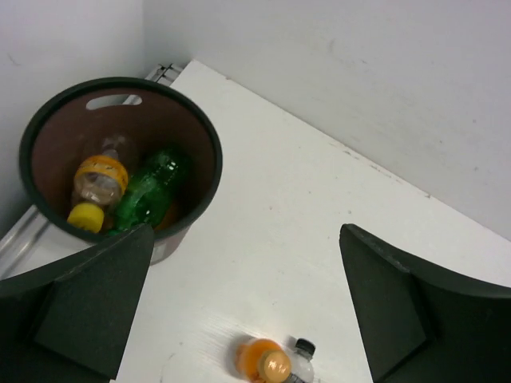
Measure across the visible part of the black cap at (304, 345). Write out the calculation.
True span ~ 3.5 cm
Edge pixels: (297, 341), (315, 351)
Span in pixels = sqrt((315 - 297)**2 + (351 - 341)**2) = 21 px
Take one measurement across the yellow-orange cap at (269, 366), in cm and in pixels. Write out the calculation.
True span ~ 4.3 cm
Edge pixels: (258, 366), (291, 366)
Span in pixels = 291 - 258 = 33 px
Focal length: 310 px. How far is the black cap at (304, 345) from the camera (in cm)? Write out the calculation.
Depth = focal length * true span / span in pixels = 310 * 3.5 / 21 = 51.7 cm
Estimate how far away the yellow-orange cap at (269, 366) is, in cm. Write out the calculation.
Depth = focal length * true span / span in pixels = 310 * 4.3 / 33 = 40.4 cm
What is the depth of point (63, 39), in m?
0.490
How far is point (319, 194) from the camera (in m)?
0.662
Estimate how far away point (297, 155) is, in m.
0.685
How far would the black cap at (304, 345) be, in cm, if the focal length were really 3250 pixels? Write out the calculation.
Depth = focal length * true span / span in pixels = 3250 * 3.5 / 21 = 541.7 cm
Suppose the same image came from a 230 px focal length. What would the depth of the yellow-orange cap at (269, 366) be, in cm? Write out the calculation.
Depth = focal length * true span / span in pixels = 230 * 4.3 / 33 = 30.0 cm
